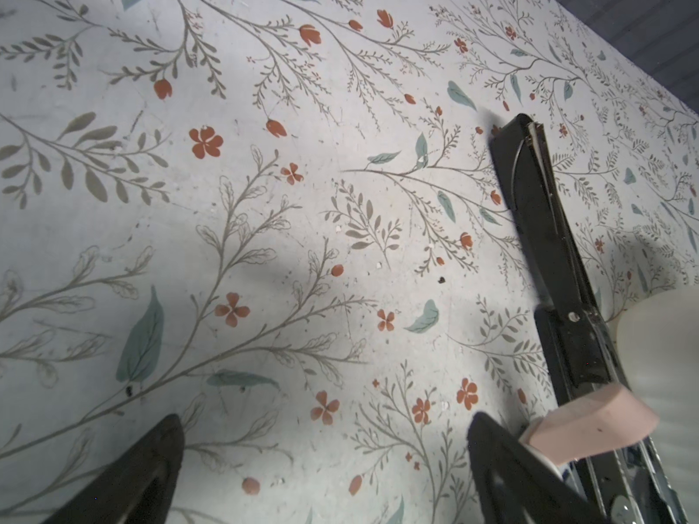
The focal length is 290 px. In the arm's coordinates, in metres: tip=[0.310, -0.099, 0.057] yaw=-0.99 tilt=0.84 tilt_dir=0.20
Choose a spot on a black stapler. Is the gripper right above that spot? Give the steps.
Black stapler: at (550, 236)
Spot straight below the gripper: (283, 410)
Offset right in the picture ≈ 0.185 m
Offset up in the picture ≈ 0.098 m
Picture right, in the arm's axes = (cos(yaw), sin(yaw)) = (cos(-0.99), sin(-0.99)) = (0.549, -0.836)
Picture up, in the arm's axes = (-sin(yaw), cos(yaw)) = (0.836, 0.549)
Move = offset right × picture right + offset up × picture up = 0.185 × (0.549, -0.836) + 0.098 × (0.836, 0.549) = (0.183, -0.101) m
Target = tip + move = (0.310, -0.099) + (0.183, -0.101) = (0.493, -0.200) m
Length of the move = √(0.183² + (-0.101)²) = 0.209 m
Lined up (within 0.02 m)? 0.209 ≥ 0.02, so no
